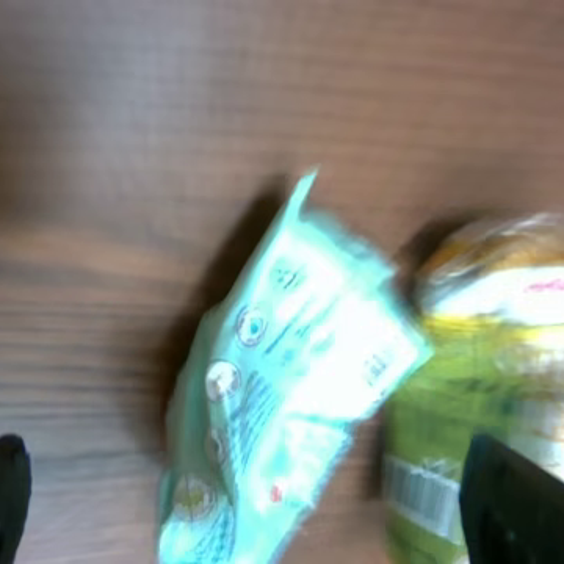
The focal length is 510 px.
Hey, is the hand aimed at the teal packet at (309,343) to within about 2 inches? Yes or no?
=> Yes
